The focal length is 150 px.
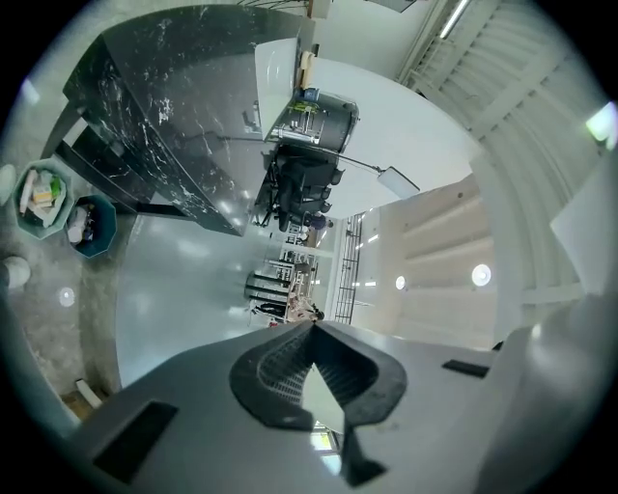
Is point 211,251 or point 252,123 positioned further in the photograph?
point 211,251

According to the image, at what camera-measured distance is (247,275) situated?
7.765ft

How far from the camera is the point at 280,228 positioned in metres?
2.443

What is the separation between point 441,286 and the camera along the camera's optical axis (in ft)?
14.334

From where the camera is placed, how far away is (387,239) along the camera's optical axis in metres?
7.412

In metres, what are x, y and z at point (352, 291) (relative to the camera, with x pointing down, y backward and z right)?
(2.106, -7.046, 2.086)

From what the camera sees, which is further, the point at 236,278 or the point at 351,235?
the point at 351,235

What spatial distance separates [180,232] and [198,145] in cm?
87.3

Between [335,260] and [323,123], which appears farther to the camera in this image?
[335,260]

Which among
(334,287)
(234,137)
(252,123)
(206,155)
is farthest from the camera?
(334,287)

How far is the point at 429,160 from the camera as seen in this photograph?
5.878 ft

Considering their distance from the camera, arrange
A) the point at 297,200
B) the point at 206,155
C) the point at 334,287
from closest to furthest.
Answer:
1. the point at 206,155
2. the point at 297,200
3. the point at 334,287

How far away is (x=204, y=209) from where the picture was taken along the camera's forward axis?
289 mm

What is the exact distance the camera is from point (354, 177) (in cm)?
263.3

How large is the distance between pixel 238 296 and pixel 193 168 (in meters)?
2.239

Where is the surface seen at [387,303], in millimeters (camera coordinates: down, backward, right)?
(2613, -6440, 3725)

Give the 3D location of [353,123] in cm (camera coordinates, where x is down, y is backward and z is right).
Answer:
(-135.8, -123.1, 45.1)

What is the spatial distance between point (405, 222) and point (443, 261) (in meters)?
3.076

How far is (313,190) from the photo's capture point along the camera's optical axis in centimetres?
265.4

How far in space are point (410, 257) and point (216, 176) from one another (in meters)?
7.898

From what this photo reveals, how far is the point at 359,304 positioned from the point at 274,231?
5717mm

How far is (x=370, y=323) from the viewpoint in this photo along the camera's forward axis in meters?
6.558

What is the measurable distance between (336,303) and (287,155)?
607.7 cm
